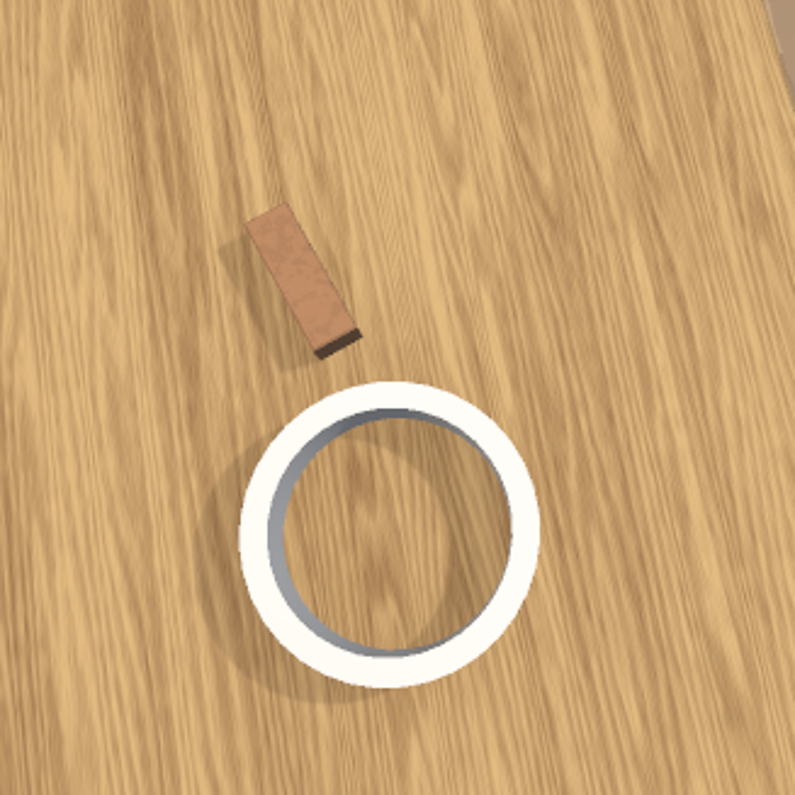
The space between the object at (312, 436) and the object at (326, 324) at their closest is 1.8cm.
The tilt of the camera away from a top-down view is 11°.
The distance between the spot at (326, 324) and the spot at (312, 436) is 3.9cm.
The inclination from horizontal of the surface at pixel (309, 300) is 0°.
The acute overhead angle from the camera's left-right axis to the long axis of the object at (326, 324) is 61°.
